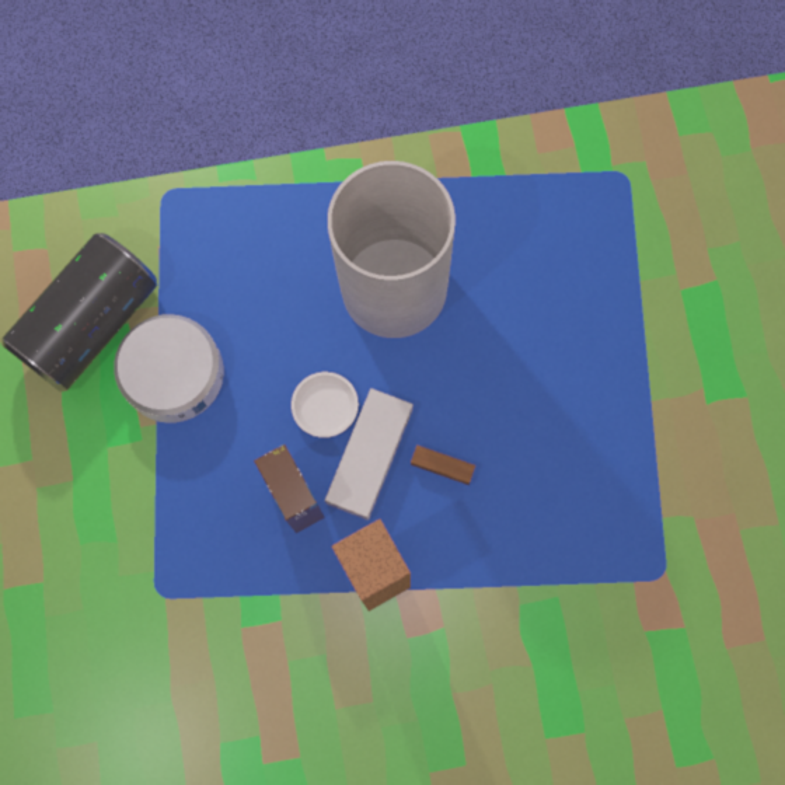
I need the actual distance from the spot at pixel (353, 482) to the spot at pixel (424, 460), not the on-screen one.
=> Approximately 6cm
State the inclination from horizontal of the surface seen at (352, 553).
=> Approximately 0 deg
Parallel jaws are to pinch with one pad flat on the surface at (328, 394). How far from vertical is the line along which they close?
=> Approximately 0 deg
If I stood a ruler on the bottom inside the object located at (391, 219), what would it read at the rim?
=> Approximately 14cm
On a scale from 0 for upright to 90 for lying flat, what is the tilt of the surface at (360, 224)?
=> Approximately 1 deg
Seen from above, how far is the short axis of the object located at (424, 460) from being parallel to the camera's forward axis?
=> Approximately 20 deg
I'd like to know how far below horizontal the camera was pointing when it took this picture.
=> Approximately 76 deg
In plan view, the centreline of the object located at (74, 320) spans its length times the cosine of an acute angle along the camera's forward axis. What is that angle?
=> Approximately 41 deg
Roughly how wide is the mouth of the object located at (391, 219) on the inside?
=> Approximately 9cm
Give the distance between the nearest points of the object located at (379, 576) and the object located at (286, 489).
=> Approximately 4cm
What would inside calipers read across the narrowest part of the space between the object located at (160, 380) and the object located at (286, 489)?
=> Approximately 8cm
